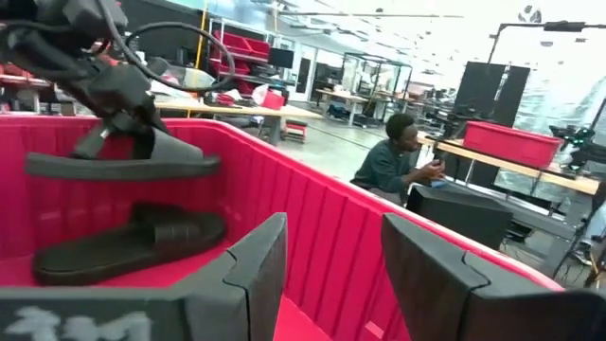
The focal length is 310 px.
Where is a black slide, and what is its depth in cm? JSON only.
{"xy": [167, 233], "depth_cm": 46.9}
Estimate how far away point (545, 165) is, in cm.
223.1
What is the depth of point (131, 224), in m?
0.502
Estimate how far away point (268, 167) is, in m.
0.441
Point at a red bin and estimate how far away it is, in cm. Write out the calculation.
Pixel: (528, 148)
Edge pixels: (508, 159), (515, 129)
Span in the image = sqrt((515 - 508)^2 + (159 - 129)^2) = 31 px
Real span: about 23.3 cm
Distance from the camera = focal length * real span / span in the image = 310 * 23.3 / 31 = 233.0 cm
